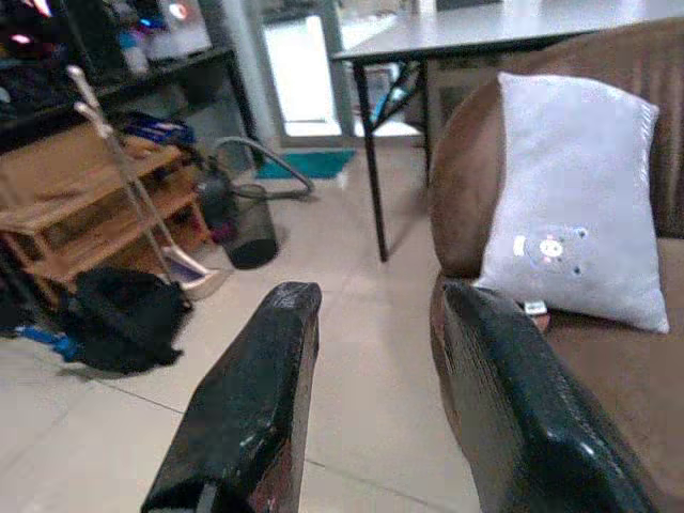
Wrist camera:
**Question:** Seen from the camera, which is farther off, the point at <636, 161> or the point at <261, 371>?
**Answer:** Of the pair the point at <636, 161> and the point at <261, 371>, the one farther out is the point at <636, 161>.

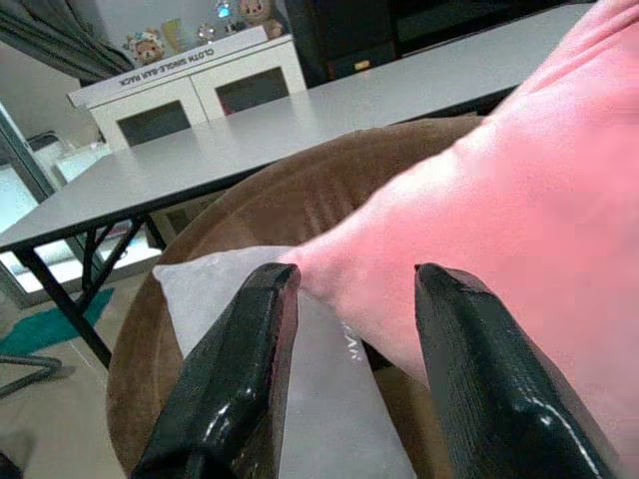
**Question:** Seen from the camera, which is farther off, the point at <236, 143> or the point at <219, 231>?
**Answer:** Of the pair the point at <236, 143> and the point at <219, 231>, the one farther out is the point at <236, 143>.

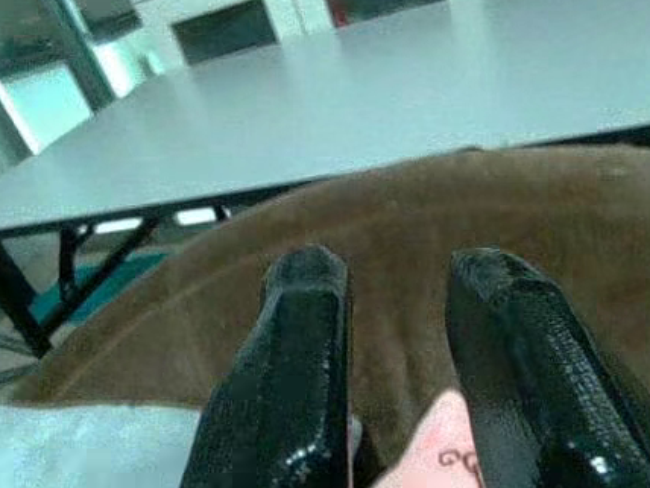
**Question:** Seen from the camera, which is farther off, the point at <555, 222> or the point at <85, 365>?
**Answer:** Of the pair the point at <555, 222> and the point at <85, 365>, the one farther out is the point at <85, 365>.

